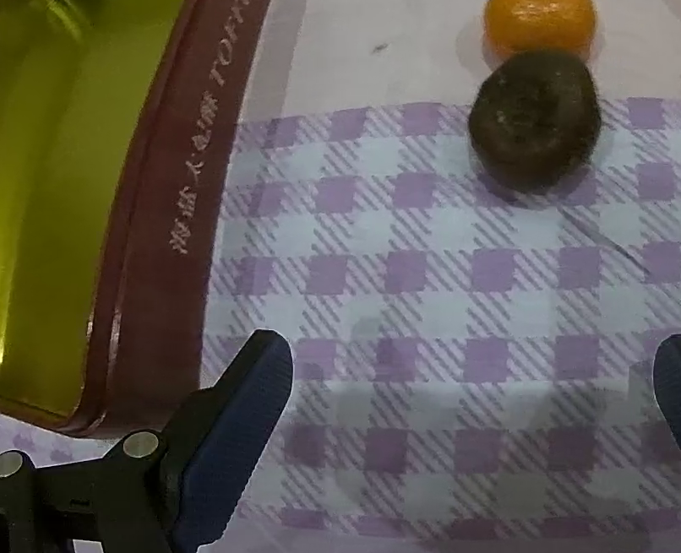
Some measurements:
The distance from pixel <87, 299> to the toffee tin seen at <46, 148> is 3.5 inches.
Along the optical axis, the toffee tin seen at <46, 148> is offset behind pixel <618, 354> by 3.6 inches.
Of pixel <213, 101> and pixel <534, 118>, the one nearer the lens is pixel <534, 118>.
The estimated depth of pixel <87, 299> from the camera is 7.4 inches.
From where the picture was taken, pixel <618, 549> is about 4.5 inches away.
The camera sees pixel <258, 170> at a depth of 7.1 inches.
